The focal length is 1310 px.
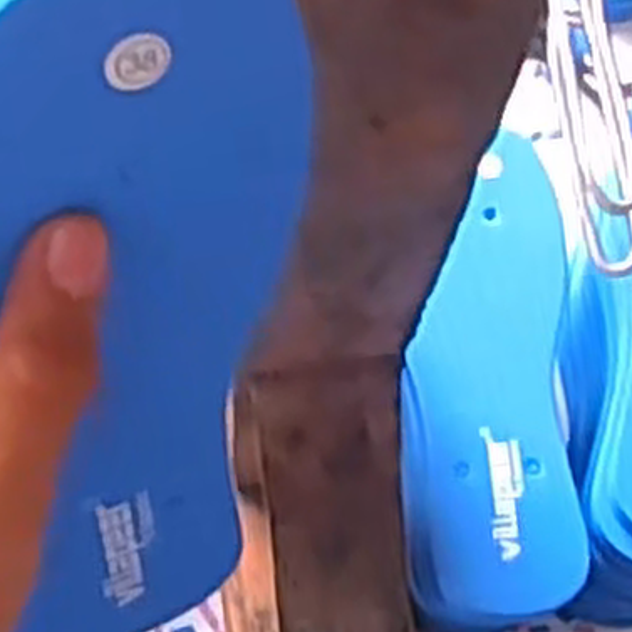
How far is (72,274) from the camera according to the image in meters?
0.246

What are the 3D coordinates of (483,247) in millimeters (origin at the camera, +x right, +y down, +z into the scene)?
(82, -34, 646)

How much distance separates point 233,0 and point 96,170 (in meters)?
0.041

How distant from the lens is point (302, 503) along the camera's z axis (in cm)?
54.8

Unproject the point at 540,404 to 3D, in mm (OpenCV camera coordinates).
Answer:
(106, 42, 617)

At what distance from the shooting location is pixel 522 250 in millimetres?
645

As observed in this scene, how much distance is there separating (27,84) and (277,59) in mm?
47

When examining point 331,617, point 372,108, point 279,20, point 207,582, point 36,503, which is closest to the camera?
point 279,20

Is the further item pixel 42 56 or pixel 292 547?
pixel 292 547

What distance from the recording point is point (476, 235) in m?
0.648

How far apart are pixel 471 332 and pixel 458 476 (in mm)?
73

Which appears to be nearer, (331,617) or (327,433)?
(327,433)

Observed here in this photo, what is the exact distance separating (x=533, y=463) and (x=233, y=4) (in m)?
0.415

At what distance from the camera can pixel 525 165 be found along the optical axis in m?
0.664

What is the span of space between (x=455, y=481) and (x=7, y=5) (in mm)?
427

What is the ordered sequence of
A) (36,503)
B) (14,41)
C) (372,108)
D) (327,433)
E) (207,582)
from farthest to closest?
(327,433)
(207,582)
(372,108)
(36,503)
(14,41)

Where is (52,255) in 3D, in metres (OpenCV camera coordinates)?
(-0.048, -0.011, 0.243)

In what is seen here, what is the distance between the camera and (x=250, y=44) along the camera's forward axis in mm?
234

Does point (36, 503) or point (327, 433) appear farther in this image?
point (327, 433)

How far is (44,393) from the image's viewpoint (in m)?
0.242

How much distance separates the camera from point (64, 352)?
0.794 feet

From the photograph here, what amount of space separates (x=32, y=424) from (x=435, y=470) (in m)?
0.379

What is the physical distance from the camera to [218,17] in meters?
0.227
